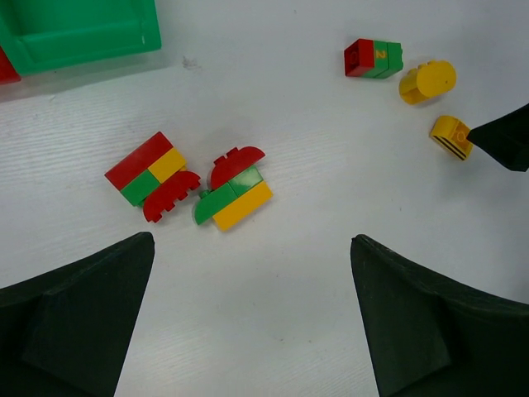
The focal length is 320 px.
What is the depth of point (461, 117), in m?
0.44
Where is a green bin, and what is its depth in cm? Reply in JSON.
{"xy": [78, 31], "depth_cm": 25.7}
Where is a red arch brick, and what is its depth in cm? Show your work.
Position in the image: (171, 195)
Endpoints: (144, 215), (194, 173)
Size in the image = sqrt((194 - 144)**2 + (215 - 173)**2) = 65 px
True size ~ 5.9 cm
Distance from the camera = focal length * true size / size in the image = 320 * 5.9 / 65 = 29.0 cm
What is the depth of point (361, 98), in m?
0.39
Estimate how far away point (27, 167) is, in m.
0.29
